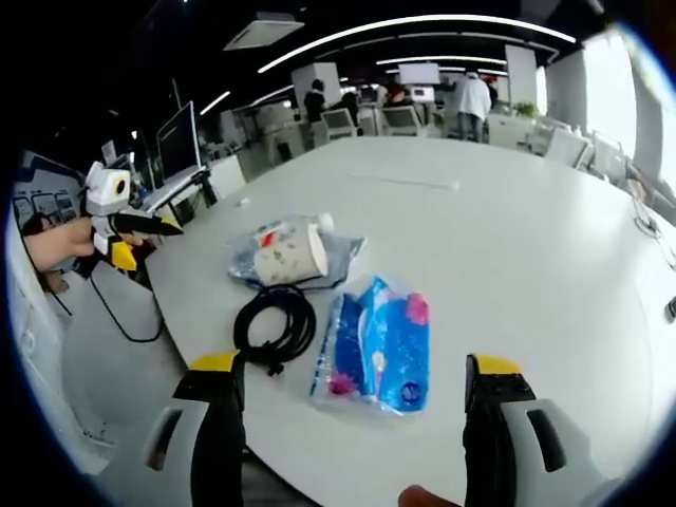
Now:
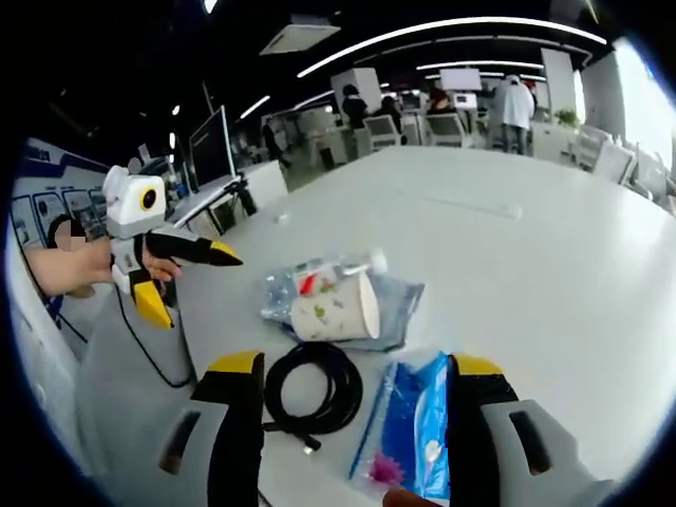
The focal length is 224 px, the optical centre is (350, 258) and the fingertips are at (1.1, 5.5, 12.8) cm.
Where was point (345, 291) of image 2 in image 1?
[298, 237]
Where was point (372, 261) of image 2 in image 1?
[320, 221]
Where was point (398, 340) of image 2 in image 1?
[342, 275]
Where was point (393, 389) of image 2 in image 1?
[341, 316]
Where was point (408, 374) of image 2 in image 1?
[352, 302]
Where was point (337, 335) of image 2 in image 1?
[293, 273]
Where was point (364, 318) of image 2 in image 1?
[314, 257]
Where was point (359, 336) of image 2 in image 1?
[311, 274]
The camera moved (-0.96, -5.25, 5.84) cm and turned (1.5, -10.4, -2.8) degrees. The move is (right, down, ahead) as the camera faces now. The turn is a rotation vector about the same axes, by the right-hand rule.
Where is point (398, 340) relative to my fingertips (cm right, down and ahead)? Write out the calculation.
Same point in image 1: (342, 275)
Lens distortion: too large to triangulate
Estimated depth ≈ 20.8 cm
Right of the camera ≈ 4.7 cm
Down from the camera ≈ 8.2 cm
From the fingertips = (right, down, depth) - fingertips = (4.7, 8.2, 20.8) - (1.1, 5.5, 12.8) = (3.6, 2.7, 8.0) cm
Between the fingers? no
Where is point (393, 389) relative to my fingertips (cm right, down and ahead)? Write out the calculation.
Same point in image 1: (341, 316)
Lens distortion: too large to triangulate
Estimated depth ≈ 18.3 cm
Right of the camera ≈ 4.0 cm
Down from the camera ≈ 12.4 cm
From the fingertips = (right, down, depth) - fingertips = (4.0, 12.4, 18.3) - (1.1, 5.5, 12.8) = (2.9, 6.9, 5.5) cm
Between the fingers? no
